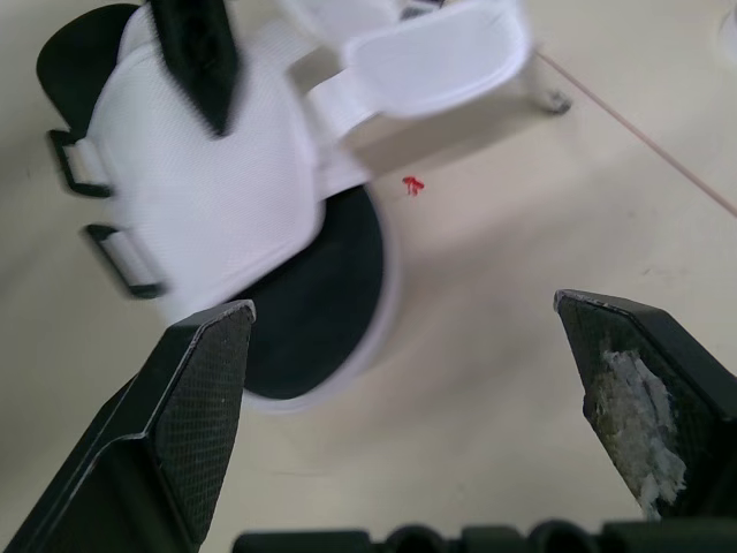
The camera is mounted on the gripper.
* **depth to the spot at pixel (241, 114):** 18 centimeters
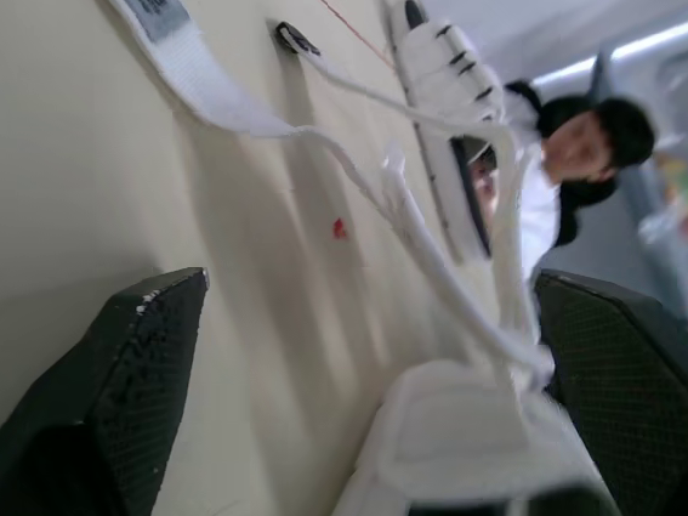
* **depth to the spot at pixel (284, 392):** 13 centimeters
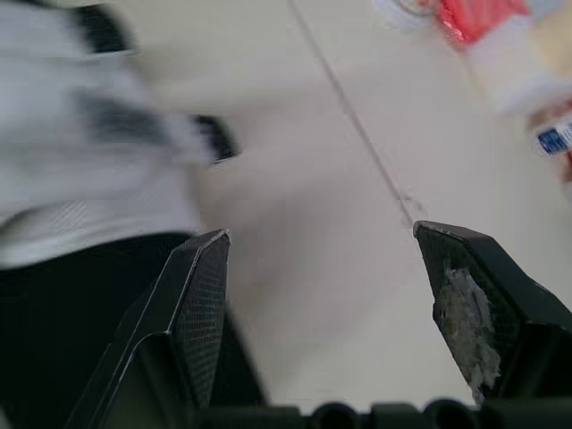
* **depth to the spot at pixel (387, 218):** 25 centimeters
